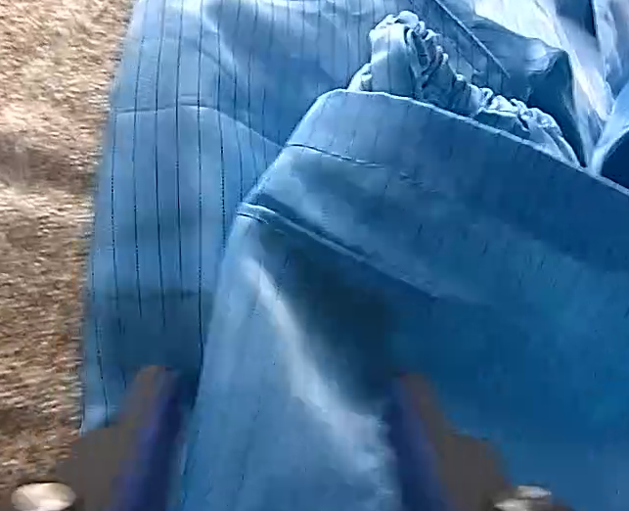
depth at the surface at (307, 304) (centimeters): 13.2
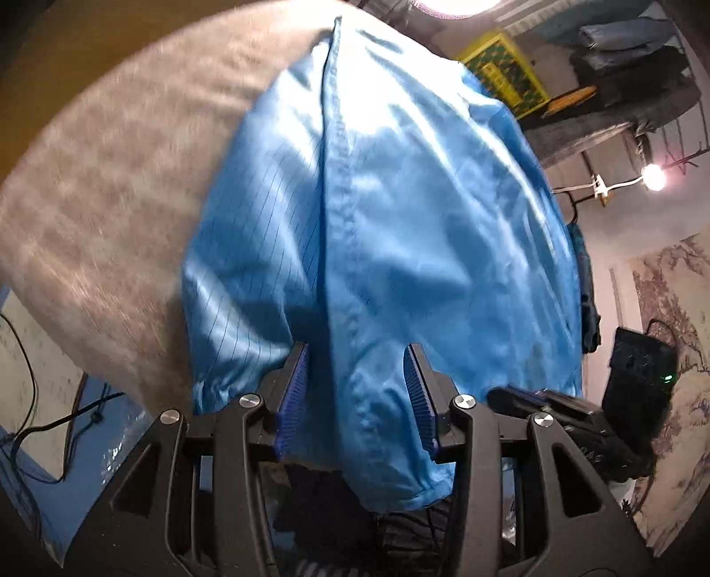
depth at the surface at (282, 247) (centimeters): 12.8
